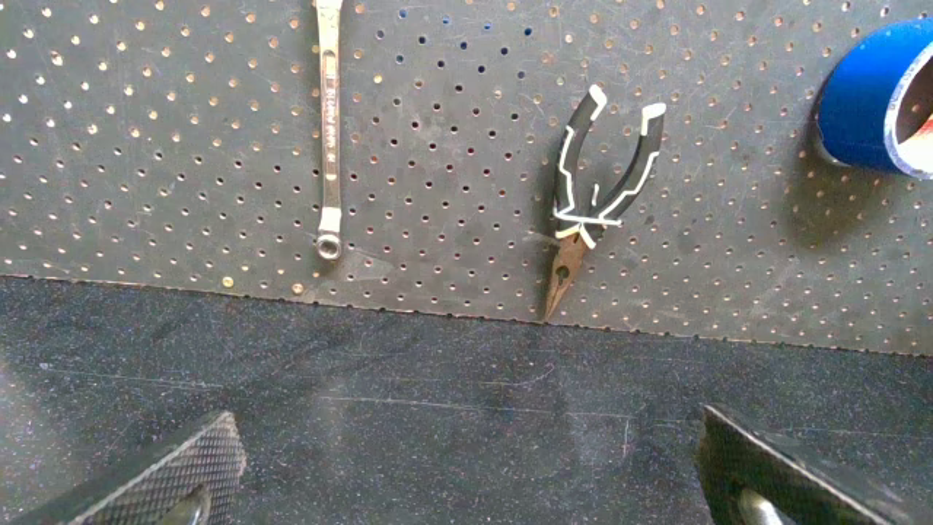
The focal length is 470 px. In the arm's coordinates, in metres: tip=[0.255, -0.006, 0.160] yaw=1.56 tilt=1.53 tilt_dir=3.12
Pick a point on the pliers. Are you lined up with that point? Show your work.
Pliers: at (601, 210)
Spot straight below the gripper: below the image
Error right in the image ≈ 0.086 m
Error up in the image ≈ 0.224 m
Image right, in the arm's axes = (cos(yaw), sin(yaw)) = (cos(1.56), sin(1.56)) = (0.011, 1.000)
Image up, in the arm's axes = (-sin(yaw), cos(yaw)) = (-1.000, 0.011)
Move = error right × image right + error up × image up = 0.086 × (0.011, 1.000) + 0.224 × (-1.000, 0.011) = (-0.223, 0.088) m
Target = tip + move = (0.255, -0.006) + (-0.223, 0.088) = (0.032, 0.082) m
Length of the move = √((-0.223)² + 0.088²) = 0.240 m
Lined up (within 0.02 m)? 0.240 ≥ 0.02, so no
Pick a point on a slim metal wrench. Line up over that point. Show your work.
Slim metal wrench: at (331, 139)
Spot straight below the gripper: below the image
Error right in the image ≈ -0.097 m
Error up in the image ≈ 0.240 m
Image right, in the arm's axes = (cos(yaw), sin(yaw)) = (cos(1.56), sin(1.56)) = (0.011, 1.000)
Image up, in the arm's axes = (-sin(yaw), cos(yaw)) = (-1.000, 0.011)
Move = error right × image right + error up × image up = -0.097 × (0.011, 1.000) + 0.240 × (-1.000, 0.011) = (-0.241, -0.094) m
Target = tip + move = (0.255, -0.006) + (-0.241, -0.094) = (0.014, -0.100) m
Length of the move = √((-0.241)² + (-0.094)²) = 0.259 m
Lined up before the move (within 0.02 m)? 0.259 ≥ 0.02, so no
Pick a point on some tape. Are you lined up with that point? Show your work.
Tape: at (876, 102)
Spot straight below the gripper: below the image
Error right in the image ≈ 0.227 m
Error up in the image ≈ 0.235 m
Image right, in the arm's axes = (cos(yaw), sin(yaw)) = (cos(1.56), sin(1.56)) = (0.011, 1.000)
Image up, in the arm's axes = (-sin(yaw), cos(yaw)) = (-1.000, 0.011)
Move = error right × image right + error up × image up = 0.227 × (0.011, 1.000) + 0.235 × (-1.000, 0.011) = (-0.233, 0.230) m
Target = tip + move = (0.255, -0.006) + (-0.233, 0.230) = (0.022, 0.224) m
Length of the move = √((-0.233)² + 0.230²) = 0.327 m
Lined up (within 0.02 m)? 0.327 ≥ 0.02, so no
